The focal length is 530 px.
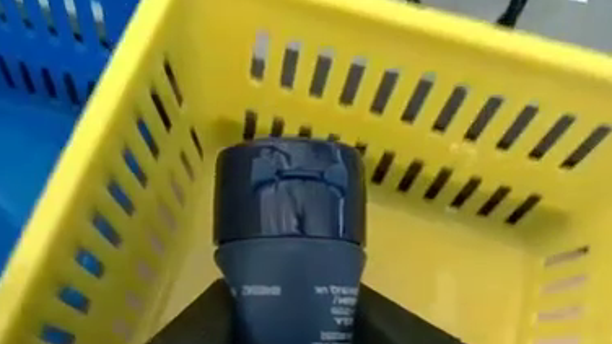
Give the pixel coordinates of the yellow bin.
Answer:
(474, 155)

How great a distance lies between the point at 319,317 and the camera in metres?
0.088

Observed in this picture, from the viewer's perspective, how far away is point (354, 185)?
9.9 centimetres

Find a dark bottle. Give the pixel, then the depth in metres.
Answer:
(290, 304), 0.087 metres

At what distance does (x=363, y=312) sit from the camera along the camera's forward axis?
9.0cm

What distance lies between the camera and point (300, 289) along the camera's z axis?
88 millimetres

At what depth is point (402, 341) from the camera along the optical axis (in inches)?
3.06

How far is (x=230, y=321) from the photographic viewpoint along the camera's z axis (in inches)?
3.33

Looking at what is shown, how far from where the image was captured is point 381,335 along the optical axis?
0.268 ft
